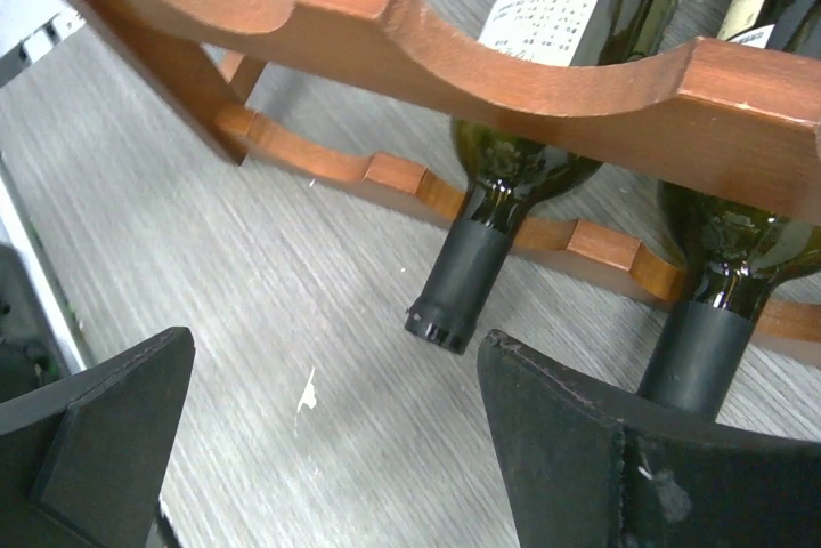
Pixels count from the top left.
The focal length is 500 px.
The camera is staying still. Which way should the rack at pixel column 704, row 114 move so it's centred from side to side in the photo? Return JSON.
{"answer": "left"}
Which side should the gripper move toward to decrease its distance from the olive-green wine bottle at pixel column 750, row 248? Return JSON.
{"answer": "right"}
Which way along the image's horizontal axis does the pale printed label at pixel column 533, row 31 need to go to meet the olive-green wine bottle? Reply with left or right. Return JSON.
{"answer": "right"}
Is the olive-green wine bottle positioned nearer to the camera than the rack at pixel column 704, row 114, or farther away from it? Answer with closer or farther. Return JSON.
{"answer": "farther"}
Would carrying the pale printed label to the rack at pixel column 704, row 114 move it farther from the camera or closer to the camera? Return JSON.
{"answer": "closer"}
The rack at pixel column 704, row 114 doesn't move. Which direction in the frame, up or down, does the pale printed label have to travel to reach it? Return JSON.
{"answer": "down"}
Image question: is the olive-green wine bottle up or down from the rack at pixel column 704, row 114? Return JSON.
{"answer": "down"}
